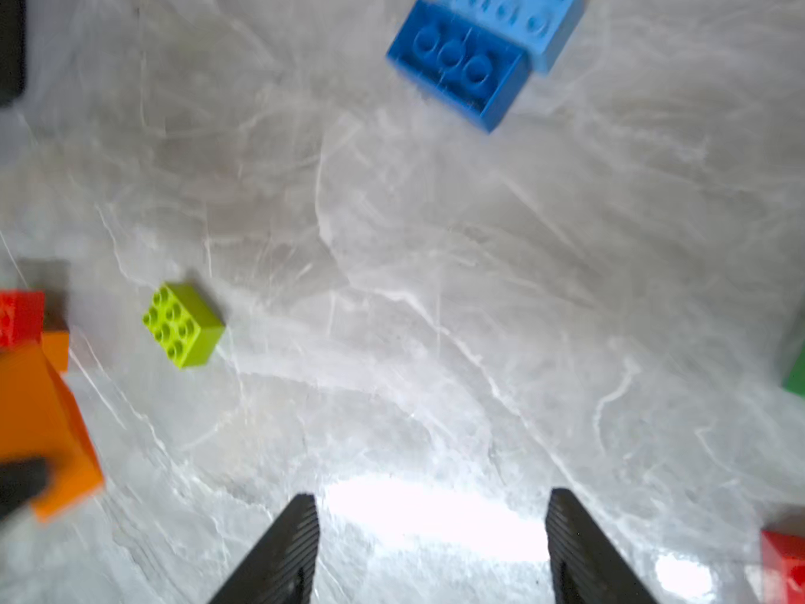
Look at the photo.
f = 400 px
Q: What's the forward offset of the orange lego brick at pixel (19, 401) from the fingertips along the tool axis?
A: 42mm
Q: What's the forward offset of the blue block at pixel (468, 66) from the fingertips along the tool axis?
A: 150mm
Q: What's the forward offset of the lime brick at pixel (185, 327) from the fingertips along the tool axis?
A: 152mm
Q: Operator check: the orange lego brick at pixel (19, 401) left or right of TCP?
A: left
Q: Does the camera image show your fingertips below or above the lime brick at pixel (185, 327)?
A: below
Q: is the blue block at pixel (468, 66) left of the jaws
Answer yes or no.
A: no
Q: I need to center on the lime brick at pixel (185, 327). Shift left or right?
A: left
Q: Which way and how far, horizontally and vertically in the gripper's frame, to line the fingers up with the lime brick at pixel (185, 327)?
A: 151mm to the left, 45mm down
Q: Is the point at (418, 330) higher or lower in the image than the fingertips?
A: higher
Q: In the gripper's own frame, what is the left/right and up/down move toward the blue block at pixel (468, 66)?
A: 21mm to the right, 92mm up
